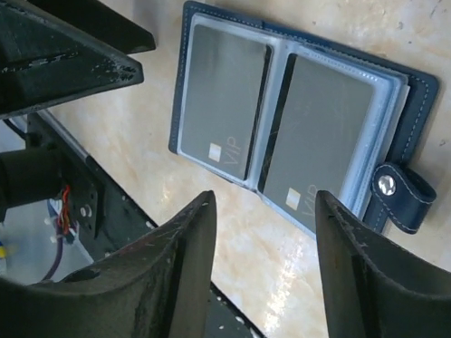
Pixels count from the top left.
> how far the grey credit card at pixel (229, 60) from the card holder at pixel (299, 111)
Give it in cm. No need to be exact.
Just about 6 cm.
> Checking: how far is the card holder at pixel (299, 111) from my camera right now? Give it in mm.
I'd estimate 207 mm.
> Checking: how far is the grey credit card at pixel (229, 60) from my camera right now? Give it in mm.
Roughly 232 mm from the viewpoint.
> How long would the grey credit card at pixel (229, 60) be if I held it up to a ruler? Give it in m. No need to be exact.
I'd put the grey credit card at pixel (229, 60) at 0.08 m.
